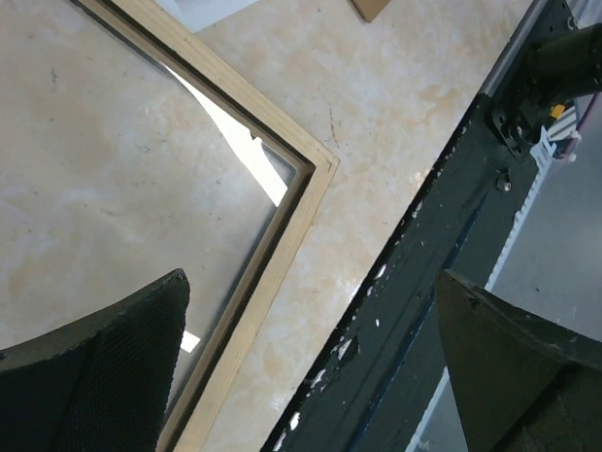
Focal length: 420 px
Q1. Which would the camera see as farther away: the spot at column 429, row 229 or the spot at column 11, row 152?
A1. the spot at column 429, row 229

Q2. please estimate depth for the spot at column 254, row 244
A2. 26.8 centimeters

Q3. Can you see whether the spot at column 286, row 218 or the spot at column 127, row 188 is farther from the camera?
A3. the spot at column 286, row 218

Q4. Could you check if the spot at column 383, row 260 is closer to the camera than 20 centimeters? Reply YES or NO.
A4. NO

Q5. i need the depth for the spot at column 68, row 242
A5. 21.3 centimeters

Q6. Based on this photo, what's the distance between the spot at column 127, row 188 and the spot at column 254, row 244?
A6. 8.2 centimeters

